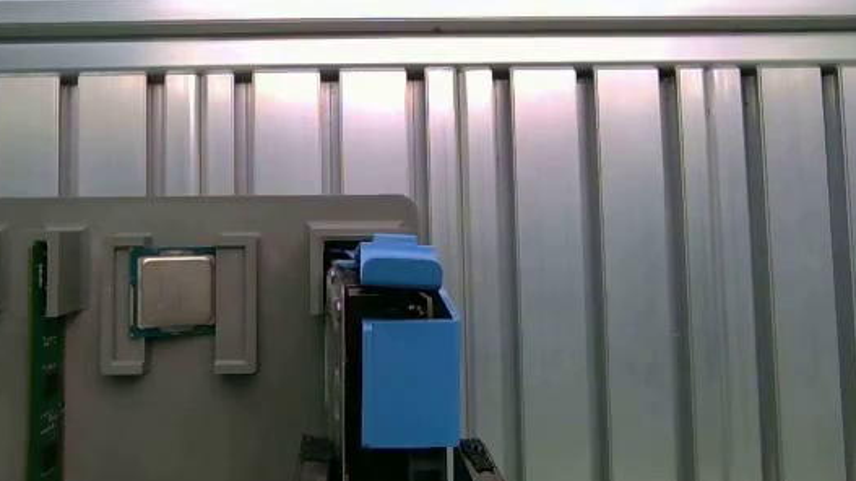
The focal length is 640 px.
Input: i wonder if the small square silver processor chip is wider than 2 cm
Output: Yes
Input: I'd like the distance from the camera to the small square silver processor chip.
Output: 26.6 cm
